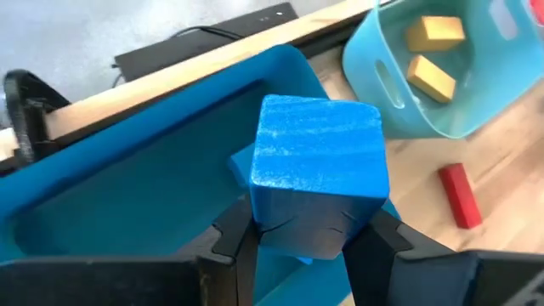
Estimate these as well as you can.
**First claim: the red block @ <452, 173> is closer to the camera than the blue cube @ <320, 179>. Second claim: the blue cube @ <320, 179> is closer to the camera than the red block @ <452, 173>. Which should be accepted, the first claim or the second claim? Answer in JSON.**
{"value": "the second claim"}

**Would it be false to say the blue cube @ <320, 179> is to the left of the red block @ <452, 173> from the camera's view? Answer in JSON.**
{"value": "no"}

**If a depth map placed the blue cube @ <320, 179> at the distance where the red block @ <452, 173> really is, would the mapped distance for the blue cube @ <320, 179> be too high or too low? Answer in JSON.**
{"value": "too high"}

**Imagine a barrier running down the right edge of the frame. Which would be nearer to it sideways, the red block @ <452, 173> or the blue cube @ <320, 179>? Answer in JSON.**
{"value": "the red block"}

